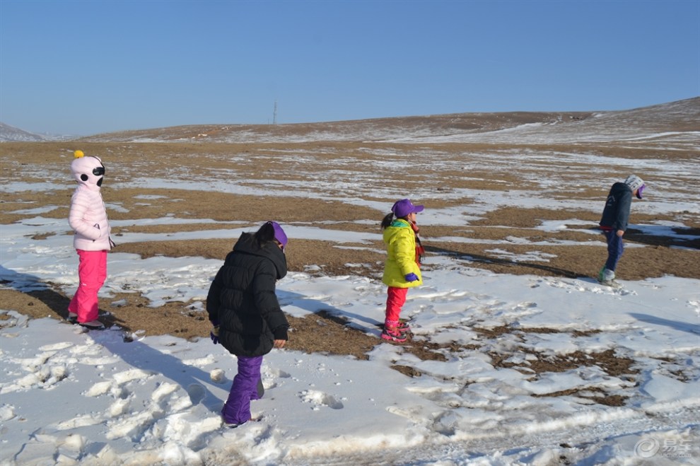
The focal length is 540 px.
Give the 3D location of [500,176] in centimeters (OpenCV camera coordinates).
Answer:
(883, -331, 3158)

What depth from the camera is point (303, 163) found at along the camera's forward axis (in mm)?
35469

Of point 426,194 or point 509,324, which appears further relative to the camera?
point 426,194

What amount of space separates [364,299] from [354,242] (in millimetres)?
4499

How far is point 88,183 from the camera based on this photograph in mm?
6160

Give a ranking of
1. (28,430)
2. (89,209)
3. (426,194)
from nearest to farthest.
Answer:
(28,430)
(89,209)
(426,194)

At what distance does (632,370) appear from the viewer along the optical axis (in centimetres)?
584

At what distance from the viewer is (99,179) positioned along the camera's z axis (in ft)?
20.5

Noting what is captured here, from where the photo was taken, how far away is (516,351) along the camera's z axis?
629 centimetres

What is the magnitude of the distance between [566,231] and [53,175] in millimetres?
22379

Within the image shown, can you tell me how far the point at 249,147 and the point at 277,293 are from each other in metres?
40.0

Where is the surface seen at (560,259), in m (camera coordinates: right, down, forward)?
(4.39, 0.56, 11.26)

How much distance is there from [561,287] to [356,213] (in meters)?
9.02

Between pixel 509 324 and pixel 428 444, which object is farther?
pixel 509 324

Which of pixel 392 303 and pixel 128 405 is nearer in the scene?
pixel 128 405

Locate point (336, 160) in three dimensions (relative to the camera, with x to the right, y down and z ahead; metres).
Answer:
(-0.99, -5.22, 38.69)

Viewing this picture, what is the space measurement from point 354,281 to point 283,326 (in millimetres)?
4880

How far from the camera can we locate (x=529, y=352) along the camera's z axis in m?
6.26

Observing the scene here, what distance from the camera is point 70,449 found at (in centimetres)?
386

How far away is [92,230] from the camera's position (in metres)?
6.19

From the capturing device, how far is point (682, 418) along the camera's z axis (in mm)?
4828

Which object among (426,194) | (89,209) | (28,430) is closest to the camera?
(28,430)

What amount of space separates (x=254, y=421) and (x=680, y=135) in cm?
7699
